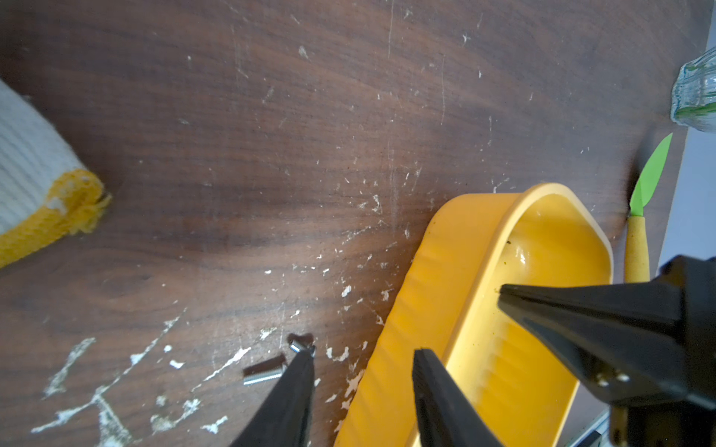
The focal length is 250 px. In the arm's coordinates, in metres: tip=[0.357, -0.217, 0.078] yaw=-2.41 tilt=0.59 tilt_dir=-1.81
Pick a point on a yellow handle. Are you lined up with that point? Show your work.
Yellow handle: pixel (637, 273)
Going straight down, the gripper lands at: (308, 296)
Error right in the picture ≈ 0.446 m
Error up in the picture ≈ -0.055 m (measured parallel to the ground, though from here the point appears above the landing spot)
Picture right, in the arm's axes = (cos(yaw), sin(yaw)) = (cos(-2.41), sin(-2.41)) = (-0.744, -0.668)
Picture up, in the arm's axes = (-sin(yaw), cos(yaw)) = (0.668, -0.744)
Move = error right * picture right + error up * picture up = 0.446 * (-0.744, -0.668) + (-0.055) * (0.668, -0.744) = (-0.369, -0.257) m
Target = tip + move = (0.357, -0.217) + (-0.369, -0.257) = (-0.012, -0.474) m
Distance to move = sqrt((-0.369)^2 + (-0.257)^2) = 0.450 m
Lined up (within 0.02 m)? 0.450 >= 0.02, so no
